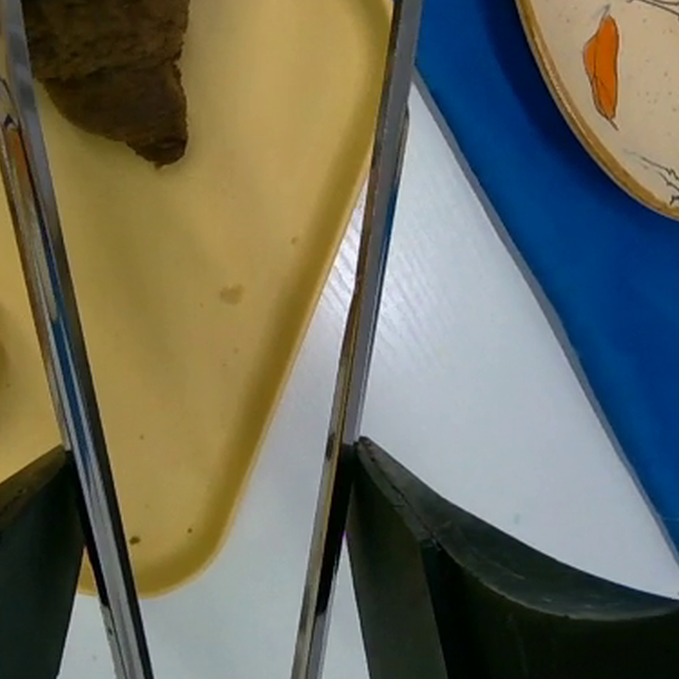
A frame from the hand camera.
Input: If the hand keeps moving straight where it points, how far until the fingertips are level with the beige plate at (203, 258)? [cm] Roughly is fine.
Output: Along the gripper's pointing direction, the beige plate at (203, 258) lies ahead of the fingertips by 9 cm.
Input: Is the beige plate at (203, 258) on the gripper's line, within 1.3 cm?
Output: no
